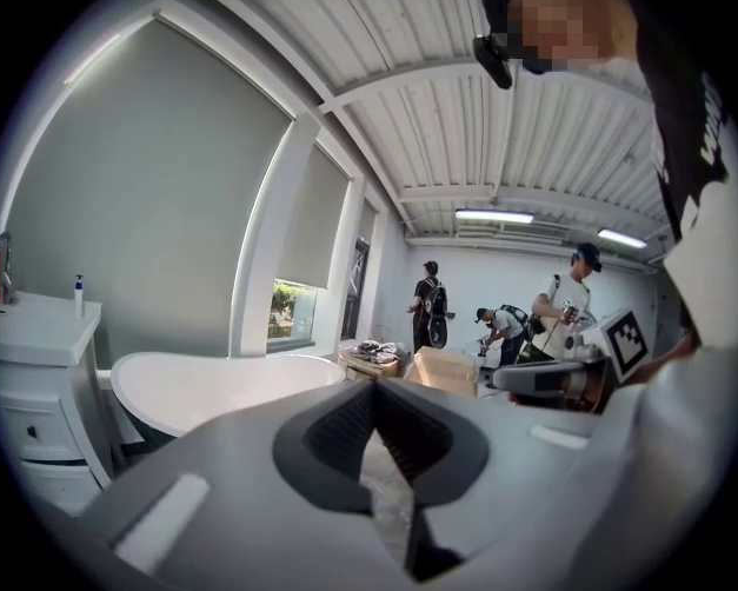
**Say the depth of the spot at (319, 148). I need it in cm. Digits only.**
145.1

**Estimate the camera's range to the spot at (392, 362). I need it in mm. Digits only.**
1487

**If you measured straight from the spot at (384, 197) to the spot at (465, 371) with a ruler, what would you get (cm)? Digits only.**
247.1

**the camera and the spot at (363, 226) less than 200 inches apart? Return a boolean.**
true

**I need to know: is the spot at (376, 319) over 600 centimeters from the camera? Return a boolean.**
false

